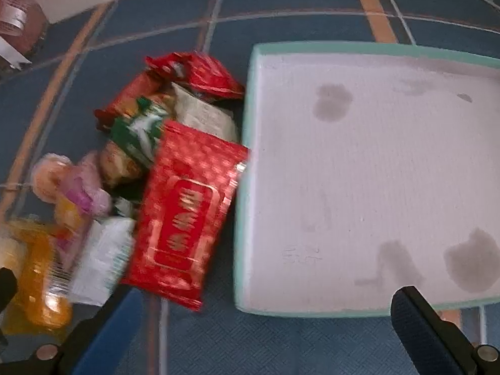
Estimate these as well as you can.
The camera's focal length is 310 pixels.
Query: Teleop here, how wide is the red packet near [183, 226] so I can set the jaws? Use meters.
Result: Roughly 0.055 meters.
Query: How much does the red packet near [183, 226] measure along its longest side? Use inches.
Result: Roughly 4.5 inches.
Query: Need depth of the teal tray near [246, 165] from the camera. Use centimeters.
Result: Roughly 21.3 centimeters.
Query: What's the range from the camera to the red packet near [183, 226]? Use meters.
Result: Roughly 0.195 meters.
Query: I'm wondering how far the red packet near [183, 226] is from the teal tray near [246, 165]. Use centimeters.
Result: Roughly 6.0 centimeters.
